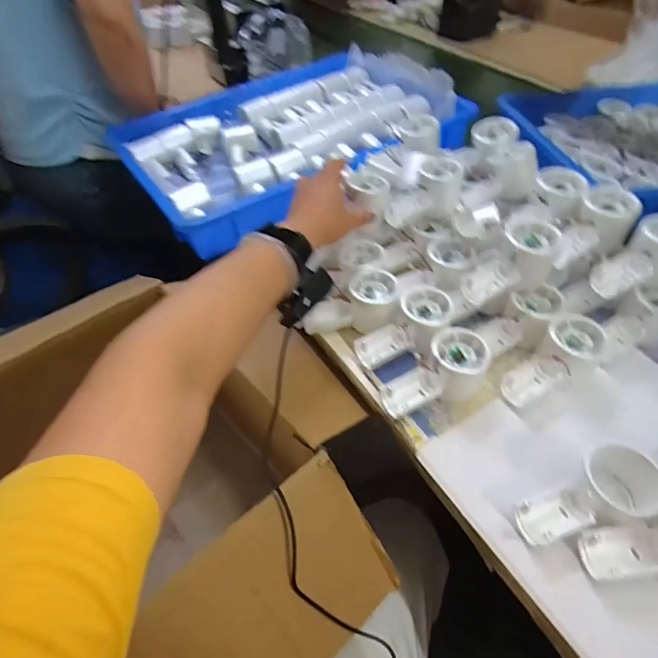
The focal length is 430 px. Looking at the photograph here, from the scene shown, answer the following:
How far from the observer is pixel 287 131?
75.7 centimetres

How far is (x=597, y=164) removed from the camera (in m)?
0.684

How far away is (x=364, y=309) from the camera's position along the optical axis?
503mm

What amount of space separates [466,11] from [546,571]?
1.416 m

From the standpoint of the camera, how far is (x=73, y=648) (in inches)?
5.98

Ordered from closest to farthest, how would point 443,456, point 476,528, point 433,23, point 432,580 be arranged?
point 476,528
point 443,456
point 432,580
point 433,23

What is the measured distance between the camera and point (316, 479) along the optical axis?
1.315ft

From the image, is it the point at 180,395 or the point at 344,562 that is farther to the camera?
the point at 344,562

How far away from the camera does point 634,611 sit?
33.1 cm

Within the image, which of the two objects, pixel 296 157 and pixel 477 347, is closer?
pixel 477 347

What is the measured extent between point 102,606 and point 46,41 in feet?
3.024

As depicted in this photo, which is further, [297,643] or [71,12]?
[71,12]

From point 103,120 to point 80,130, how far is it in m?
0.047

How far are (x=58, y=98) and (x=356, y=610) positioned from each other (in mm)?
936

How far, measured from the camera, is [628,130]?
74.8cm

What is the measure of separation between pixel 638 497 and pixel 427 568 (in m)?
0.302

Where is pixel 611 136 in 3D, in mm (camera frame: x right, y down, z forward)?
(485, -331, 739)

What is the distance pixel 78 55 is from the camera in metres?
0.761

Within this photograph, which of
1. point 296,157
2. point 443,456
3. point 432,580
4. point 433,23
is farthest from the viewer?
point 433,23

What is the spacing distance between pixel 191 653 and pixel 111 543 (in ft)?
0.771

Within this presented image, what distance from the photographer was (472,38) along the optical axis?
4.175ft

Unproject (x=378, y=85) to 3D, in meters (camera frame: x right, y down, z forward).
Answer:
(0.099, -0.493, 0.871)

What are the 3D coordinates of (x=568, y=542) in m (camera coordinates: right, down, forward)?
(0.200, 0.178, 0.360)
